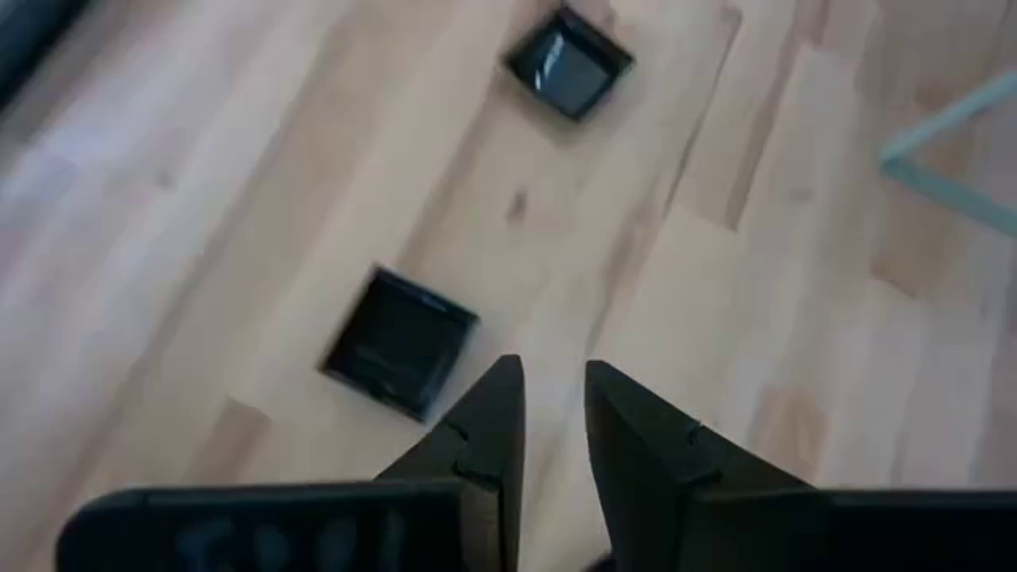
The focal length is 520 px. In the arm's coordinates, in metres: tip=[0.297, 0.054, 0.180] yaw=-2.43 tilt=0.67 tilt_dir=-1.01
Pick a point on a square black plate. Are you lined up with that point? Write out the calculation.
Square black plate: at (393, 355)
Going straight down, the gripper lands at: (495, 425)
Error right in the picture ≈ -0.054 m
Error up in the picture ≈ 0.034 m
Picture right, in the arm's axes = (cos(yaw), sin(yaw)) = (cos(-2.43), sin(-2.43)) = (-0.757, -0.653)
Picture up, in the arm's axes = (-sin(yaw), cos(yaw)) = (0.653, -0.757)
Move = error right × picture right + error up × picture up = -0.054 × (-0.757, -0.653) + 0.034 × (0.653, -0.757) = (0.063, 0.010) m
Goal = tip + move = (0.297, 0.054) + (0.063, 0.010) = (0.360, 0.064) m
Distance to move = √(0.063² + 0.010²) = 0.064 m
Lined up (within 0.02 m)? 0.064 ≥ 0.02, so no
